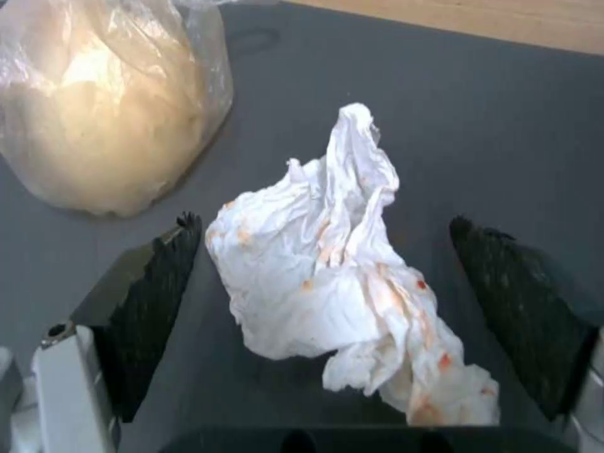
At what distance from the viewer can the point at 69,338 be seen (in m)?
0.07

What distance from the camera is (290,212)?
0.369 ft

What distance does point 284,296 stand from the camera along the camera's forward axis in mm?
99

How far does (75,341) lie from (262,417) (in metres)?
0.06

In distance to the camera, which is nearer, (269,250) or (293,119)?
(269,250)

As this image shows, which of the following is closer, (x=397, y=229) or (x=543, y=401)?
(x=543, y=401)

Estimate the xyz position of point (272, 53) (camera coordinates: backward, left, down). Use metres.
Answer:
(-0.212, 0.021, -0.090)

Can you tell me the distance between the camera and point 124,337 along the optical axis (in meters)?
0.08

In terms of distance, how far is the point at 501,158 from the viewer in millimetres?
156

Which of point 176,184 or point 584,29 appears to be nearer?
point 176,184

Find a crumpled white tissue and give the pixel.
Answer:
[333,296]

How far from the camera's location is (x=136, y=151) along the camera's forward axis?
0.13 metres

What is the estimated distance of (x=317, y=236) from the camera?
0.11 meters

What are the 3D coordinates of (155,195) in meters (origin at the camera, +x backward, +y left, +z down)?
(-0.149, 0.072, -0.011)

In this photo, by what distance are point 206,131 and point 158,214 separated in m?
0.04

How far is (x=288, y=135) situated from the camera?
0.565 feet

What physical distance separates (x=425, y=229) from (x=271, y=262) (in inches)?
2.93

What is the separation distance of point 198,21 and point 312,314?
12.1 cm
